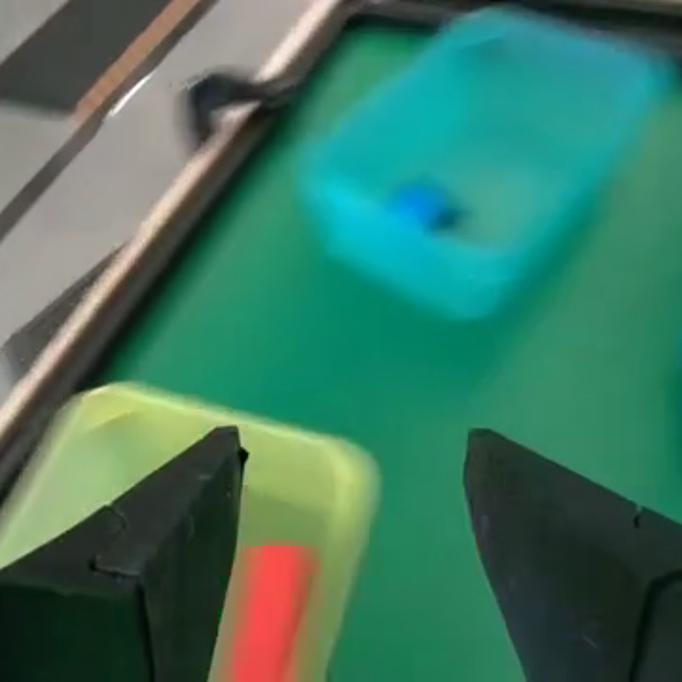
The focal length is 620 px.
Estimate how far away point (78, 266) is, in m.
1.546
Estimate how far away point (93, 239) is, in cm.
159.0
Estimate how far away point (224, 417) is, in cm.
24.8
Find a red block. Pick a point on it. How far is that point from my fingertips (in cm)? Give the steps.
Where the fingertips would meet: at (356, 454), depth: about 11.0 cm
Red block: at (273, 605), depth: about 25.0 cm
Forward = object depth - fingertip depth = 25.0 - 11.0 = 14.0 cm
Right of the fingertips: about -2.1 cm
Down from the fingertips: about 8.7 cm
Distance = sqrt(forward^2 + right^2 + down^2) = sqrt(14.0^2 + (-2.1)^2 + 8.7^2) = 16.6 cm
